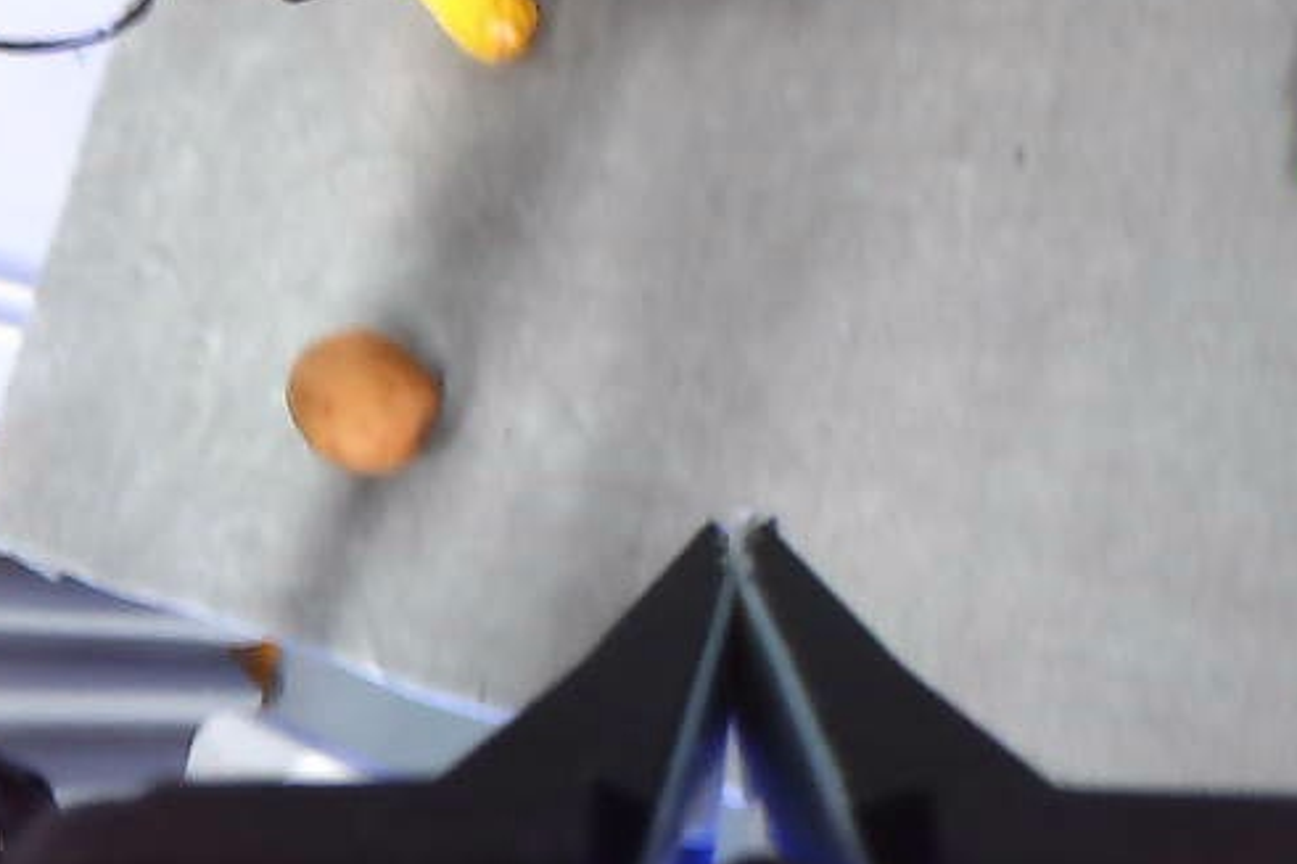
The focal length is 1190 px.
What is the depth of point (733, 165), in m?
0.530
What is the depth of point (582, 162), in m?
0.585
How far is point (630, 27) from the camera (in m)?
0.591
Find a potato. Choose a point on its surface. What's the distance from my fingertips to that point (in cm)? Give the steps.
Where the fingertips would meet: at (746, 548), depth ≈ 13.4 cm
Potato: at (365, 400), depth ≈ 56.1 cm
Ahead = object depth − fingertip depth = 56.1 − 13.4 = 42.7 cm
Right of the fingertips ≈ -17.9 cm
Down from the fingertips ≈ 1.3 cm
Straight-line distance = √(ahead² + right² + down²) = √(42.7² + (-17.9)² + 1.3²) = 46.3 cm
